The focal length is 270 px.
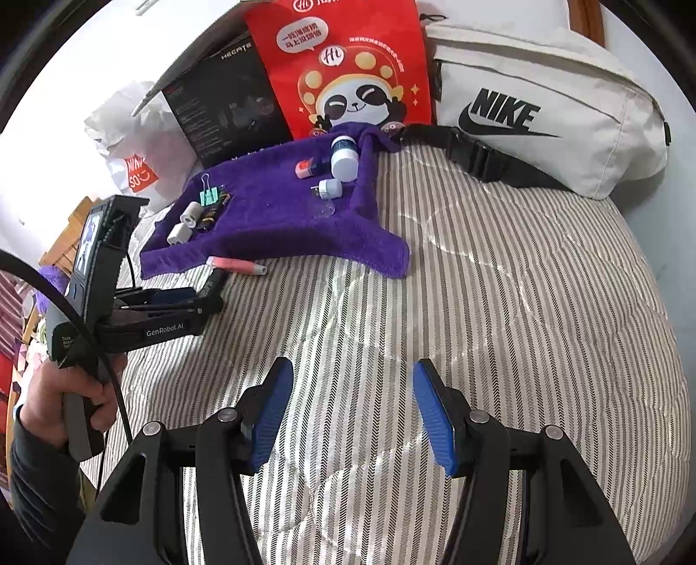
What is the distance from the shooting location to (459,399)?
0.275 feet

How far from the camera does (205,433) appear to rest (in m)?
0.064

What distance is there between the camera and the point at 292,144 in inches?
14.03

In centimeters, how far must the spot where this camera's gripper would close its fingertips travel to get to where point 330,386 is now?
6.2

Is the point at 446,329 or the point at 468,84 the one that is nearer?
the point at 446,329

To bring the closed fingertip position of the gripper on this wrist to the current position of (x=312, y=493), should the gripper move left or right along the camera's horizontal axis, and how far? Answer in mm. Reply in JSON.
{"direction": "left", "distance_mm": 28}

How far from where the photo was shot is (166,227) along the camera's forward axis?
0.333 meters

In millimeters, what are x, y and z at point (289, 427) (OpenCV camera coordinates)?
(-46, 94, 169)

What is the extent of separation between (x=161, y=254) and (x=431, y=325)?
0.338 metres

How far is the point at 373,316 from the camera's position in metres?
0.206

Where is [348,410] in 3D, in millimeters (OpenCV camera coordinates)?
(-4, 78, 169)

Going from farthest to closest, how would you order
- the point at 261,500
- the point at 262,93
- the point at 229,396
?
the point at 262,93 → the point at 229,396 → the point at 261,500

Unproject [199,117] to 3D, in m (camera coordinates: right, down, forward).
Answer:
(-0.277, -0.321, 0.342)

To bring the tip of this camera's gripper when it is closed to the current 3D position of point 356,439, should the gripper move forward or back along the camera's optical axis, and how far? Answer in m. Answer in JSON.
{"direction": "forward", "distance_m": 0.027}

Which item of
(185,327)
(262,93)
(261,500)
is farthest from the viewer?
(262,93)

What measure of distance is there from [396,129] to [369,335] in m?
0.322

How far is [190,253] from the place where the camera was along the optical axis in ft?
0.912

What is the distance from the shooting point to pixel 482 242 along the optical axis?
0.723ft

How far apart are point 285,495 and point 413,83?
47.5 cm

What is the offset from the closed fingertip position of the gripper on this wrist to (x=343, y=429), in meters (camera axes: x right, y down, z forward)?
(-0.008, 0.053, 0.033)

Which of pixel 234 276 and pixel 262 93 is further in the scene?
pixel 262 93

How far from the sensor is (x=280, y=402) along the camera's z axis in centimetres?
9.6

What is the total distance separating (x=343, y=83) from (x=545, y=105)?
10.51 inches

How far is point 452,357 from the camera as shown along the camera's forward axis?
17.3cm

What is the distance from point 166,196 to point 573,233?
677 mm

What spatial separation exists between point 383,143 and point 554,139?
22.8 cm

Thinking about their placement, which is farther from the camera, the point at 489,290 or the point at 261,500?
the point at 489,290
